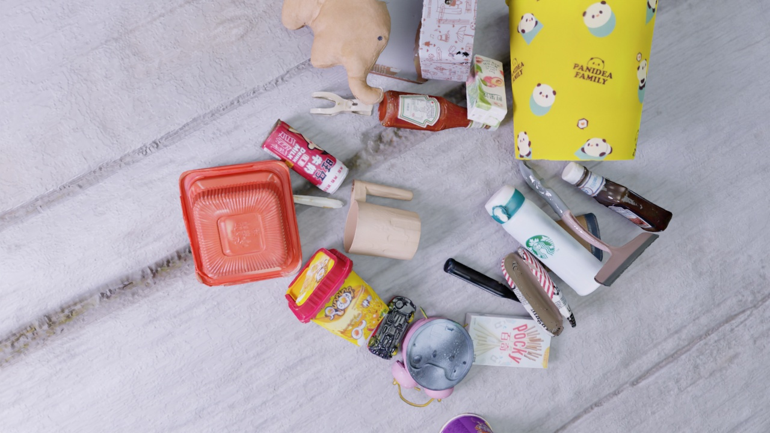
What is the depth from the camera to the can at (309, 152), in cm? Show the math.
Edge pixels: (269, 133), (342, 183)
True span across the line of sight ≈ 13.7 cm
Span in pixels = √((342 − 269)² + (183 − 133)²) = 88 px
Focal length ≈ 550 px
Depth = focal length × true span / span in pixels = 550 × 13.7 / 88 = 85.6 cm
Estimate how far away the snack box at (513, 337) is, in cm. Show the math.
Edge pixels: (468, 332), (551, 337)
True span across the line of sight ≈ 14.4 cm
Span in pixels = √((551 − 468)² + (337 − 332)²) = 83 px
Depth = focal length × true span / span in pixels = 550 × 14.4 / 83 = 95.4 cm
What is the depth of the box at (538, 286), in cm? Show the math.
Edge pixels: (509, 253), (561, 332)
True span across the line of sight ≈ 16.2 cm
Span in pixels = √((561 − 509)² + (332 − 253)²) = 95 px
Depth = focal length × true span / span in pixels = 550 × 16.2 / 95 = 93.8 cm
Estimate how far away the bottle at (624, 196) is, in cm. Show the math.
Edge pixels: (563, 168), (667, 226)
True span across the line of sight ≈ 20.8 cm
Span in pixels = √((667 − 563)² + (226 − 168)²) = 119 px
Depth = focal length × true span / span in pixels = 550 × 20.8 / 119 = 96.1 cm
